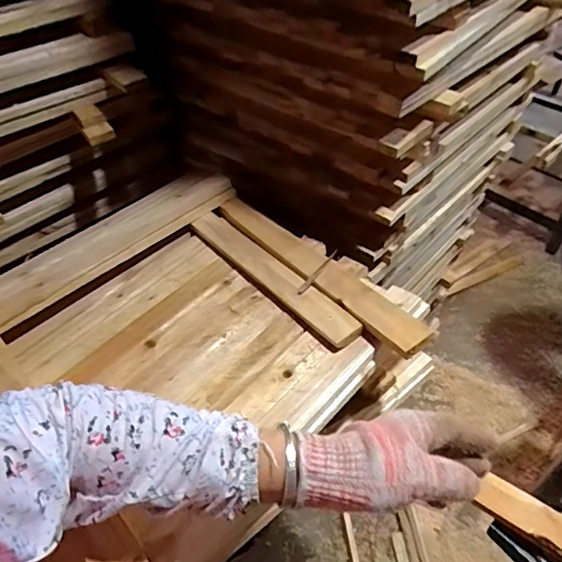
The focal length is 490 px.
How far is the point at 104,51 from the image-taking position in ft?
2.377

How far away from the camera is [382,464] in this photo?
34.9cm

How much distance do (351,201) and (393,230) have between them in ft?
0.258

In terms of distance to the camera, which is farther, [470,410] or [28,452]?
[470,410]

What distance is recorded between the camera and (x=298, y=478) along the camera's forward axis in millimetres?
353

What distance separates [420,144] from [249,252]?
0.276m

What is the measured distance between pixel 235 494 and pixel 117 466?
0.086m

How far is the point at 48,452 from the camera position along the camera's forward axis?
1.036ft

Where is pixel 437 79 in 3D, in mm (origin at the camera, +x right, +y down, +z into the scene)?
(198, -254, 621)

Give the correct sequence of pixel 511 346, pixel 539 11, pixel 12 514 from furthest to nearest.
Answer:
pixel 511 346 → pixel 539 11 → pixel 12 514

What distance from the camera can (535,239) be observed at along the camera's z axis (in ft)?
6.415

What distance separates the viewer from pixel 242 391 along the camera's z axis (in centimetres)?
53.4

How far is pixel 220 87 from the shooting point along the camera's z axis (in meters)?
0.837

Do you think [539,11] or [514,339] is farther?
[514,339]

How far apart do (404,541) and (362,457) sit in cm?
107.0

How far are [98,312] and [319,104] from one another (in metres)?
0.415

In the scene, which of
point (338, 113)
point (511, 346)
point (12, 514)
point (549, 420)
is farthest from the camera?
point (511, 346)

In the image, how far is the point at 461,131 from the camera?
2.491 feet

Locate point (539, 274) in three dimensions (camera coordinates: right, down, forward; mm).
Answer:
(954, -23, 1811)

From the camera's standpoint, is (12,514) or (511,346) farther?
(511,346)

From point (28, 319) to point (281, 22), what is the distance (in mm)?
516

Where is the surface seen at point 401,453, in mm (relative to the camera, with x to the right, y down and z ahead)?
(86, 124, 353)

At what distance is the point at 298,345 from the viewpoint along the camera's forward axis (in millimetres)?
561
